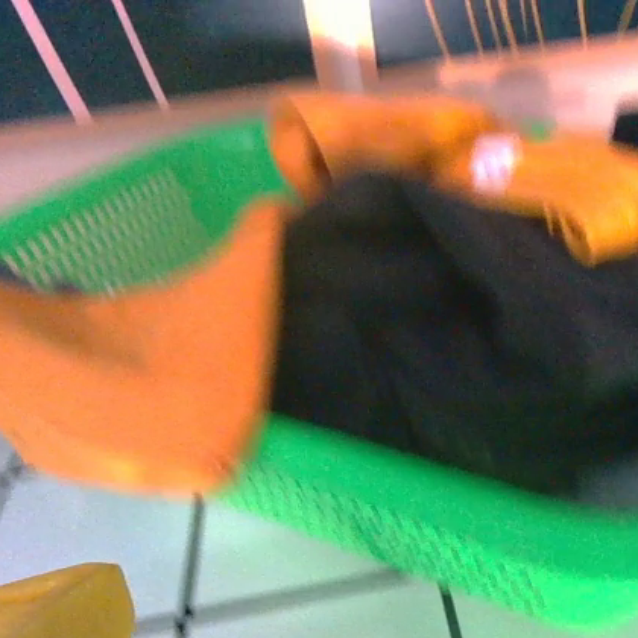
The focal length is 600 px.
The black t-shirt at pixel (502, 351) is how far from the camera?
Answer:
About 17.0 cm.
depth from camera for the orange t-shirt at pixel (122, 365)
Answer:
The depth is 17.3 cm.
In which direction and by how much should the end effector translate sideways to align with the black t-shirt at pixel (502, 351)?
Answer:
2.4 cm to the right, approximately.
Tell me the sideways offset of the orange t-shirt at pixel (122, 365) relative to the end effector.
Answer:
Looks like 8.6 cm to the left.
